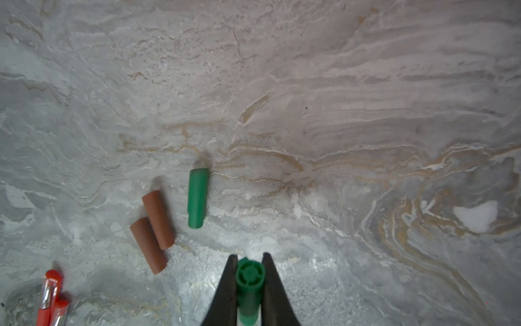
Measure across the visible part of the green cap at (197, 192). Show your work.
Actual span ≈ 4.2 cm
Edge pixels: (194, 229), (200, 168)
Span in pixels = √((200 - 194)² + (229 - 168)²) = 61 px
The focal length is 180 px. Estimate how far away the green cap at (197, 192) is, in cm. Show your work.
Distance = focal length · actual span / span in pixels = 180 · 4.2 / 61 = 12.4 cm
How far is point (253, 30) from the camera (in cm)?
11.6
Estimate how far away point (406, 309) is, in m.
0.12
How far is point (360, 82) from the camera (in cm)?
10.9
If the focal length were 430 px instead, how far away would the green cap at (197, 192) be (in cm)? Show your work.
Distance = focal length · actual span / span in pixels = 430 · 4.2 / 61 = 29.6 cm
